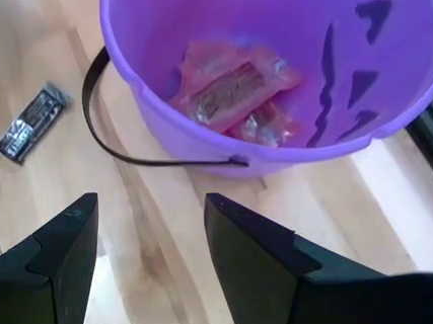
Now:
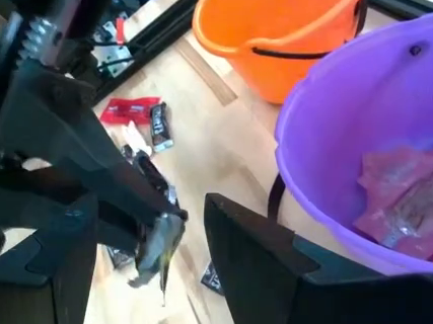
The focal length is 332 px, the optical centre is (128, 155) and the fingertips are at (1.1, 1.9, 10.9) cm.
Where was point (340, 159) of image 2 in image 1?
[168, 38]
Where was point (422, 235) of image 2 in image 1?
[211, 123]
